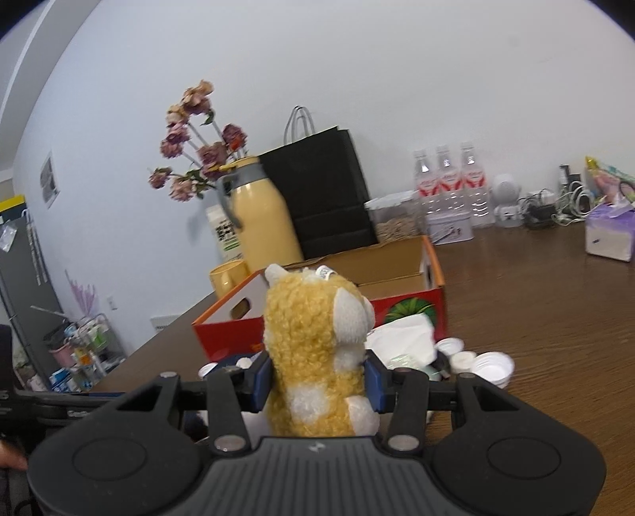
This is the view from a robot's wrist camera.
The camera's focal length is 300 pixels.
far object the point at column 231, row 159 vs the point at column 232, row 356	the point at column 231, row 159
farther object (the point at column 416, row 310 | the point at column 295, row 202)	the point at column 295, row 202
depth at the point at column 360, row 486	4.4 cm
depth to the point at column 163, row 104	86.1 cm
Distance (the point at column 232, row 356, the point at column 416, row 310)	24.0 cm
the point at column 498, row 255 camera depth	48.4 cm
